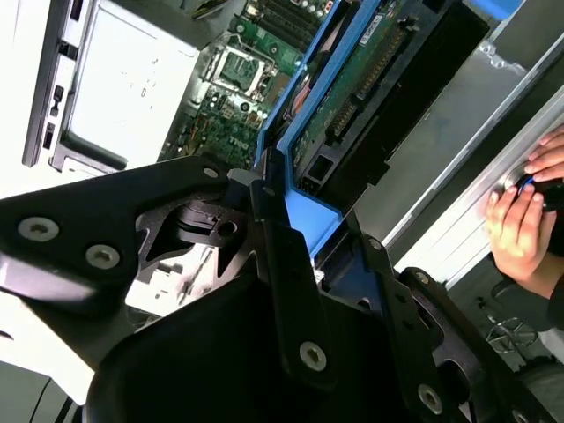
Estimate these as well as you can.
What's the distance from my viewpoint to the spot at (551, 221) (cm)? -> Its depth is about 49.0 centimetres.
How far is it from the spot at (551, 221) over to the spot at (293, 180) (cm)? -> That's roughly 52.1 centimetres.
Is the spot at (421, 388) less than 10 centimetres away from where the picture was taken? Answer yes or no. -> Yes.
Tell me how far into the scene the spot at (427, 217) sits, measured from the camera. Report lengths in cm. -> That's 33.4 centimetres.
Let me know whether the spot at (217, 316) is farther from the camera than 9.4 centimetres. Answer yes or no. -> No.
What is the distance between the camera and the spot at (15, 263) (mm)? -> That's 60 millimetres.
